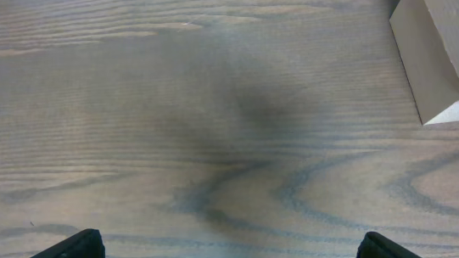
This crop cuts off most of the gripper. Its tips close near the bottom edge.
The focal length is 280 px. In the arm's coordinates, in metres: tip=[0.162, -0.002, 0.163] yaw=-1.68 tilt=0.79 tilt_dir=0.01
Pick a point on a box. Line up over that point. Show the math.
Box: at (444, 25)
Spot straight below the gripper: (248, 243)
Gap right in the picture ≈ 0.165 m
Gap up in the picture ≈ 0.171 m
Picture right, in the arm's axes = (cos(yaw), sin(yaw)) = (cos(-1.68), sin(-1.68)) = (-0.109, -0.994)
Picture up, in the arm's axes = (-sin(yaw), cos(yaw)) = (0.994, -0.109)
Move = gap right × picture right + gap up × picture up = 0.165 × (-0.109, -0.994) + 0.171 × (0.994, -0.109) = (0.152, -0.183) m
New position = tip + move = (0.162, -0.002) + (0.152, -0.183) = (0.314, -0.185) m
Length of the move = √(0.152² + (-0.183)²) = 0.238 m
Lined up before the move (within 0.02 m)? 0.238 ≥ 0.02, so no
